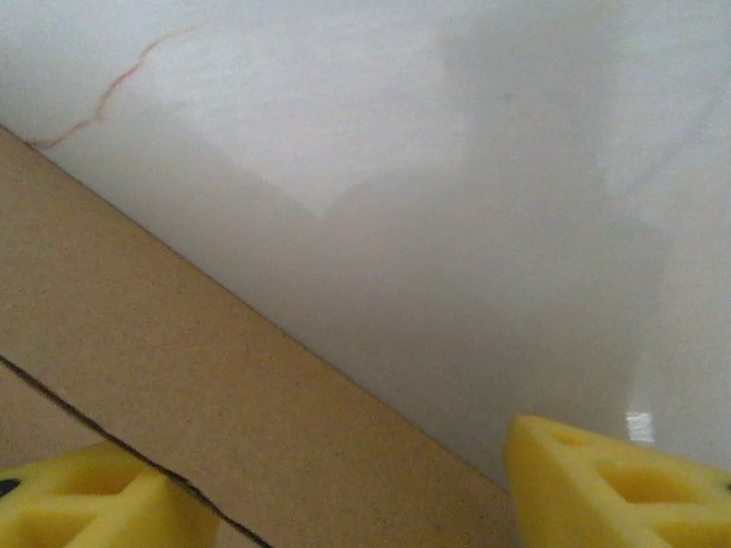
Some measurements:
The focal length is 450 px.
| range to the surface at (x=708, y=71) | 6.6 cm. |
| the surface at (x=601, y=285) depth estimate | 8.2 cm. |
| camera range to the surface at (x=631, y=298) | 8.1 cm. |
| the surface at (x=466, y=410) camera depth | 10.1 cm. |
| sensor-to-surface at (x=177, y=83) distance | 9.0 cm. |
| far object the surface at (x=53, y=130) vs the surface at (x=281, y=484) | The surface at (x=53, y=130). |
